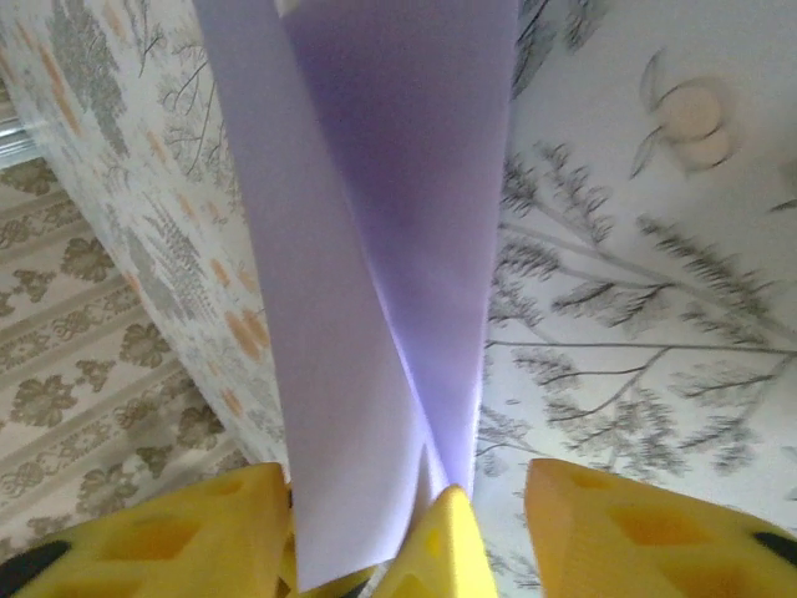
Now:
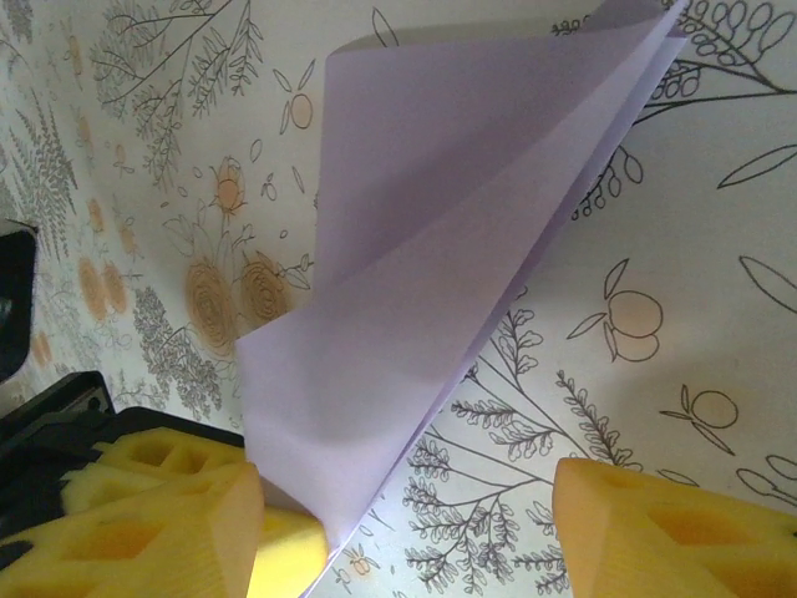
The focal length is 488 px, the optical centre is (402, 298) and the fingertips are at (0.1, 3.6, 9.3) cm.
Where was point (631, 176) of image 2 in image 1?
out of view
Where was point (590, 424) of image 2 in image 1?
[698, 260]
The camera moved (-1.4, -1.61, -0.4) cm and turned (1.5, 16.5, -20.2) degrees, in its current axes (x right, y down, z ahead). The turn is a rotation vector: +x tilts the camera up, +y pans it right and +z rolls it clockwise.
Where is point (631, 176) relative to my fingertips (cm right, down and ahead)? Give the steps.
In image 1: out of view, so can't triangulate
Depth by eye ≈ 8.3 cm
Right of the camera = (x − centre x) × depth / focal length = (631 − 402) × 8.3 / 488 = 3.9 cm
Down from the camera = (y − centre y) × depth / focal length = (176 − 298) × 8.3 / 488 = -2.1 cm
From the fingertips = (right, down, depth) − fingertips = (3.9, -2.1, 8.3) − (0.1, 3.6, 9.3) = (3.8, -5.7, -1.0) cm
Between the fingers? no
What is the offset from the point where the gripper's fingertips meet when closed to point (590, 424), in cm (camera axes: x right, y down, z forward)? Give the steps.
In image 1: (698, 260)
Lens distortion: small
Without the rotation = (698, 260) rotated by (-1.5, -16.5, 20.2) degrees = (526, 346)
Disparity in y = 346 − 424 = -78 px
Pixels from centre = 346 − 298 = 48 px
Depth = (focal length × move down − pixels from centre × move ahead) / disparity = (488 × (-1.61) − 48 × (-0.4)) / (-78) = (-785.68 − (-19.2)) / (-78) = -766.48 / (-78) = 9.8 cm
Right of the camera = (x − centre x) × depth / focal length = (590 − 402) × 9.8 / 488 = 3.8 cm
Down from the camera = (y − centre y) × depth / focal length = (424 − 298) × 9.8 / 488 = 2.5 cm
From the fingertips = (right, down, depth) − fingertips = (3.8, 2.5, 9.8) − (0.1, 3.6, 9.3) = (3.7, -1.1, 0.5) cm
Between the fingers? maybe
